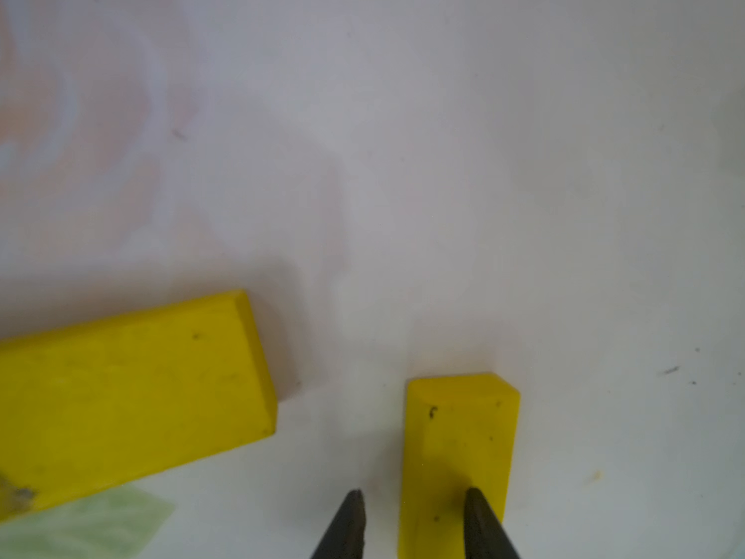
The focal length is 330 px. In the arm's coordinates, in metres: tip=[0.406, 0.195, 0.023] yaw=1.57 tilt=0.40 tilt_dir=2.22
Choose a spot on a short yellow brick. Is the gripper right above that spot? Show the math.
Short yellow brick: pixel (456, 455)
Going straight down, the gripper lands at: (415, 503)
Offset right in the image ~ 0.010 m
Offset up in the image ~ 0.016 m
Image right, in the arm's axes = (cos(yaw), sin(yaw)) = (cos(1.57), sin(1.57)) = (0.001, 1.000)
Image up, in the arm's axes = (-sin(yaw), cos(yaw)) = (-1.000, 0.001)
Move = offset right * image right + offset up * image up = 0.010 * (0.001, 1.000) + 0.016 * (-1.000, 0.001) = (-0.016, 0.010) m
Goal = tip + move = (0.406, 0.195) + (-0.016, 0.010) = (0.390, 0.205) m
Length of the move = sqrt((-0.016)**2 + 0.010**2) = 0.019 m
Lined up (within 0.02 m)? 0.019 < 0.02, so yes
